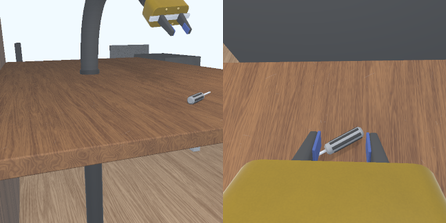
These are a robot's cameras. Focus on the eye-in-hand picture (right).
1. how far is the screwdriver at x=343, y=140 away from the gripper tips
No need to be exact.
15 cm
